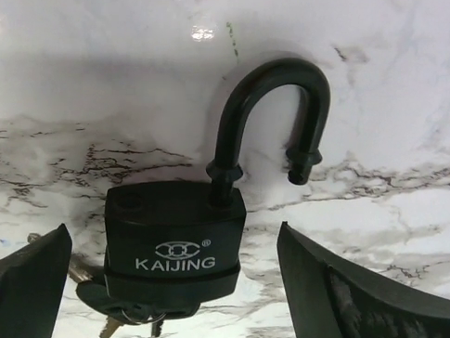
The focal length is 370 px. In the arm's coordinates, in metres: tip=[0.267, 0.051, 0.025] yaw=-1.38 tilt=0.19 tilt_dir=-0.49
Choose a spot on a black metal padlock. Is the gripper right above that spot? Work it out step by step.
Black metal padlock: pixel (172, 256)
Spot straight below the gripper: (173, 234)
Offset right in the image ≈ -0.001 m
Offset up in the image ≈ 0.001 m
Image right, in the arm's axes = (cos(yaw), sin(yaw)) = (cos(-1.38), sin(-1.38)) = (0.190, -0.982)
Image up, in the arm's axes = (-sin(yaw), cos(yaw)) = (0.982, 0.190)
Move = offset right × image right + offset up × image up = -0.001 × (0.190, -0.982) + 0.001 × (0.982, 0.190) = (0.001, 0.001) m
Goal = tip + move = (0.267, 0.051) + (0.001, 0.001) = (0.268, 0.052) m
Distance to move = √(0.001² + 0.001²) = 0.001 m
Lined up (within 0.02 m)? 0.001 < 0.02, so yes
